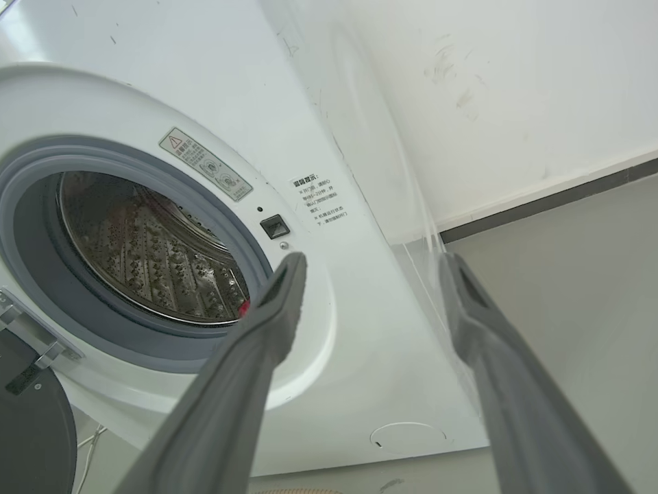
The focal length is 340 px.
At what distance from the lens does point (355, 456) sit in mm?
559

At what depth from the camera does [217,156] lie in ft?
1.004

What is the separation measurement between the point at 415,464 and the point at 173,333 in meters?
0.453

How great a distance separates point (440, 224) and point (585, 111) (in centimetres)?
44.0

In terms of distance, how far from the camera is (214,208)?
13.34 inches

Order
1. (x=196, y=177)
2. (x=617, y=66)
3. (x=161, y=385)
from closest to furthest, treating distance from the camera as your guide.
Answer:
(x=196, y=177)
(x=161, y=385)
(x=617, y=66)

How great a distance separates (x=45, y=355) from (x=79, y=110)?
1.242 ft

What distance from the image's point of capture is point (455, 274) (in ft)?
0.308

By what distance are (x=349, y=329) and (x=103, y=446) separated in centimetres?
119.5

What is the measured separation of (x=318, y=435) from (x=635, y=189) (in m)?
0.910

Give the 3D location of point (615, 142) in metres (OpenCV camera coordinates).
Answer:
(0.687, -0.253, 0.716)

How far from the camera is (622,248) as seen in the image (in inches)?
25.00

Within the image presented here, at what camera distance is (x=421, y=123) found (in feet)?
2.622

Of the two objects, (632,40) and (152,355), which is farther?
(632,40)

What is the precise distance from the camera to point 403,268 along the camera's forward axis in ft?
1.081

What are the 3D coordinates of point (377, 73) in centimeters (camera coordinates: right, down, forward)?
(11.1, -39.9, 75.5)

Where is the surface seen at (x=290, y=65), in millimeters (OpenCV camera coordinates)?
(-27, -127, 237)

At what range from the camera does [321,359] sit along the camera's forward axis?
1.399 feet

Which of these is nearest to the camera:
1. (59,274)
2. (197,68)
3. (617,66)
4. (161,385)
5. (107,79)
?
(197,68)

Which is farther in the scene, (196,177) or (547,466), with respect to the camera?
(196,177)

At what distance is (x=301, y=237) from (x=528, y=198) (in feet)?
2.446

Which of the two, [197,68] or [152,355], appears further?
[152,355]

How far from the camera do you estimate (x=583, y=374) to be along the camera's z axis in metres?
0.504
